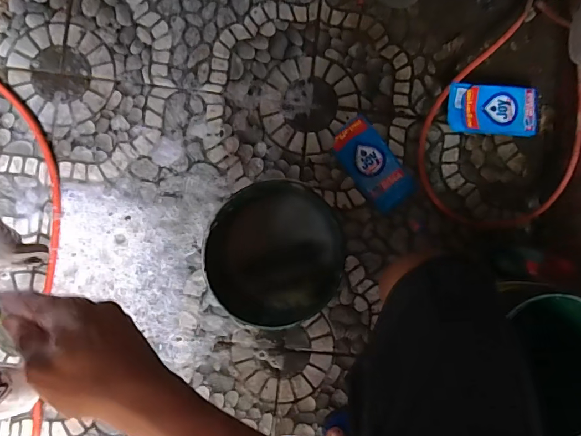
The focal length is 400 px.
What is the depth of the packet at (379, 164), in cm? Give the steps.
Opposite edges: (342, 128), (399, 203)
Physical size ≈ 16.0 cm
Size in the image = √((399 - 342)² + (203 - 128)²) = 94 px
Depth = focal length × physical size / size in the image = 400 × 16.0 / 94 = 68.1 cm
